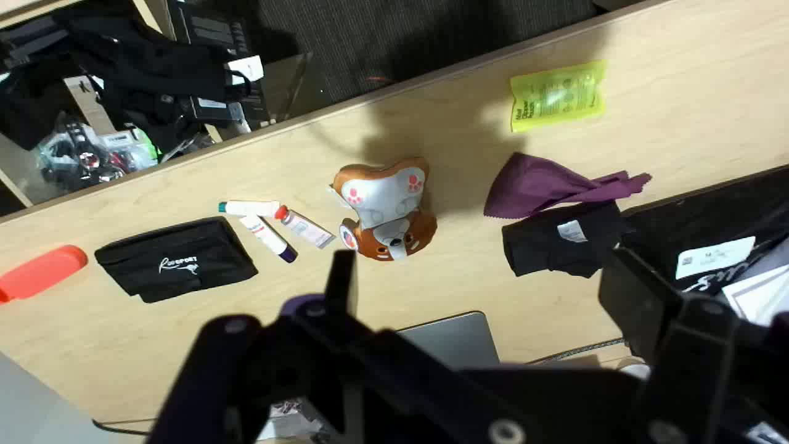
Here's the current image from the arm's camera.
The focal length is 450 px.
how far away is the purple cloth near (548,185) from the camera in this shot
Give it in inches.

~20.7 in

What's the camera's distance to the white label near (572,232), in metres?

~0.529 m

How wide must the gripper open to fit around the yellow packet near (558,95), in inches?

~2.1 in

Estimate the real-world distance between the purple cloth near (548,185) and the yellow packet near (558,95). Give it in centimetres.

~10.7 cm

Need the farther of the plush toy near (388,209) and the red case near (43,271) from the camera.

the red case

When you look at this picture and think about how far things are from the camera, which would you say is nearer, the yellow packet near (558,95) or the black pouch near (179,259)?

the yellow packet

